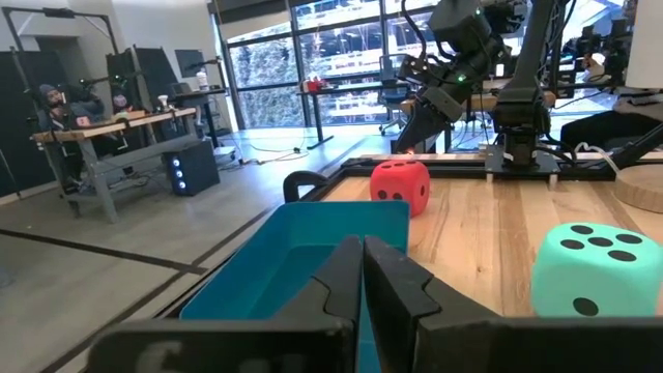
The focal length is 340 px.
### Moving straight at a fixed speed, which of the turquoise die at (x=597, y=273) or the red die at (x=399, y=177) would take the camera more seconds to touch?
the red die

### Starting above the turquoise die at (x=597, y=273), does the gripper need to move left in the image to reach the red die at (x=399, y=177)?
yes

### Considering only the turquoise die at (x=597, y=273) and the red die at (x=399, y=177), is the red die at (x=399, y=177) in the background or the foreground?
the background

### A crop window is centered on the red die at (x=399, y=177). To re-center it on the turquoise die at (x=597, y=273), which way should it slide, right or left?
right

